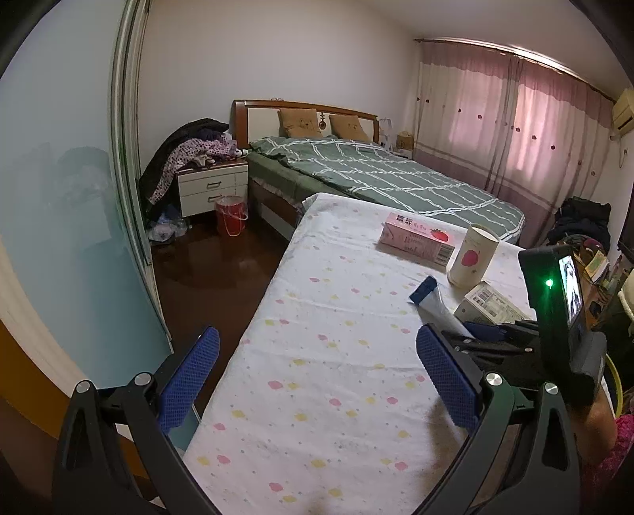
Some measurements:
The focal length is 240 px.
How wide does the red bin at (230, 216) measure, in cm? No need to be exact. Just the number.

22

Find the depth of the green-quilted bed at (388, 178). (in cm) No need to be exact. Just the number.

157

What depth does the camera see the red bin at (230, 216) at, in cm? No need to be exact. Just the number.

170

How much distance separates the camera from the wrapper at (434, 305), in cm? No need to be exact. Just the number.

26

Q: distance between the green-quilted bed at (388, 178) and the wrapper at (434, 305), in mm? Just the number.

1503

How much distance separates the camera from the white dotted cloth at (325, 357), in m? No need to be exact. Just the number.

0.21

